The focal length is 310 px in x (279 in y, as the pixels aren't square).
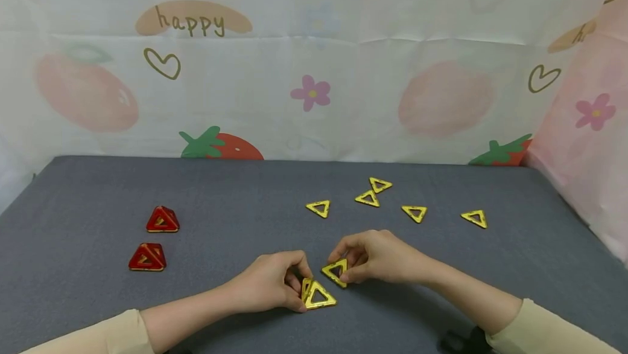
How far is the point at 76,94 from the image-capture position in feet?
1.707

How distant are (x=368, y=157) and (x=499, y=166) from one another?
0.295 m

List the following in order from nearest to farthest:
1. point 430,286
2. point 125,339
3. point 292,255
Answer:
point 125,339
point 430,286
point 292,255

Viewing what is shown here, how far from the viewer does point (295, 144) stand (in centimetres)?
62.8

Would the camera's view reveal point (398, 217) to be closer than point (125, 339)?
No

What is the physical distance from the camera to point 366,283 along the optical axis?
1.428ft

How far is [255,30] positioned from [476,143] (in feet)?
1.555

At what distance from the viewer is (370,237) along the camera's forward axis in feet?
1.323

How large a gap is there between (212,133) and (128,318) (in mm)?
392

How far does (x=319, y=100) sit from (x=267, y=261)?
0.328m

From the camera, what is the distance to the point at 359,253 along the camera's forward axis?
17.28 inches

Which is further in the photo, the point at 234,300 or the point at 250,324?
the point at 250,324

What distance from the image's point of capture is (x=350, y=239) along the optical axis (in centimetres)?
42.1

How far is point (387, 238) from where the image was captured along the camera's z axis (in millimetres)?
400

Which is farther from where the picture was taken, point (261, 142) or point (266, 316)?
point (261, 142)

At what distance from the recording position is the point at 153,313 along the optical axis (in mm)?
294

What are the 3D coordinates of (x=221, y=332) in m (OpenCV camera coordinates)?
(-0.117, 0.220, 0.383)

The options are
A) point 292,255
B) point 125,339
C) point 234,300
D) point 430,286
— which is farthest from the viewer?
point 292,255

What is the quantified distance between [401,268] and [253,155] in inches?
15.51

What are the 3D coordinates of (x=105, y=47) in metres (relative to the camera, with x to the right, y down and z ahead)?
(-0.309, -0.212, 0.460)

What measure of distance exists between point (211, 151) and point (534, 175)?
67.9 cm

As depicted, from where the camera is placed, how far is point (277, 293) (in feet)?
1.173

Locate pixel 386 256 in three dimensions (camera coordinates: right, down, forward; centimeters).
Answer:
(9.1, 11.0, 38.6)
